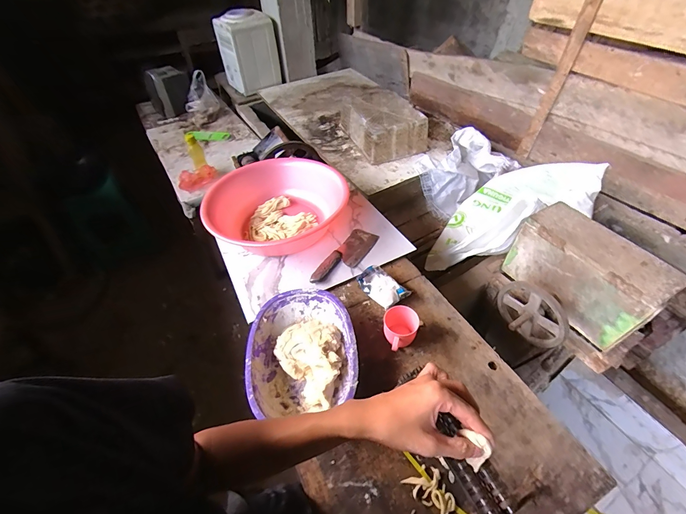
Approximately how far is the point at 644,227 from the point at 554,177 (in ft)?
1.351

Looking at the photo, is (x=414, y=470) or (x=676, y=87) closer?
(x=414, y=470)

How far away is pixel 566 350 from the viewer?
0.948 metres

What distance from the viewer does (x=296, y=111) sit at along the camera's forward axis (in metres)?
2.120

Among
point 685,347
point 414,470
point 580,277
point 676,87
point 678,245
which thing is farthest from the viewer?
point 685,347

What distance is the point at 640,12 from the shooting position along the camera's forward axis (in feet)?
3.693

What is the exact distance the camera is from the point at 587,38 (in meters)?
1.288

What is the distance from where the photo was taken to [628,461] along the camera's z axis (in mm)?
1274

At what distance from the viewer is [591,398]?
138.6cm

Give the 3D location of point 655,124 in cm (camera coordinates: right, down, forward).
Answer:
(118.1, -50.1, 124.1)

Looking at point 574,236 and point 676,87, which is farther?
point 676,87

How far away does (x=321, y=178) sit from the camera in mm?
1051

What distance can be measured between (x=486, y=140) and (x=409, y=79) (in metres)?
0.850

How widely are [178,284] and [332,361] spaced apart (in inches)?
56.14

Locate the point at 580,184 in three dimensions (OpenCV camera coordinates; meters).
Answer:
(0.969, -0.296, 1.336)

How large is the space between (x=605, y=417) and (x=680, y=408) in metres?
0.452

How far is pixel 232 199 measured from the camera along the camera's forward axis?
3.405 feet

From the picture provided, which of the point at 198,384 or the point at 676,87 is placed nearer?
the point at 676,87

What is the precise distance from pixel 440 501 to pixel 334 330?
0.349 metres

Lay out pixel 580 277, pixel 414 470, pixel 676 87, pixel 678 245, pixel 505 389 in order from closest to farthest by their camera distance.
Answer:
1. pixel 414 470
2. pixel 505 389
3. pixel 580 277
4. pixel 676 87
5. pixel 678 245

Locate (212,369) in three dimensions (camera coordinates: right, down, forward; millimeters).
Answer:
(-666, 570, 1666)

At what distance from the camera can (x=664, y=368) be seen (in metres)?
1.501

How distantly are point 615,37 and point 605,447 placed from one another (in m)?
1.580
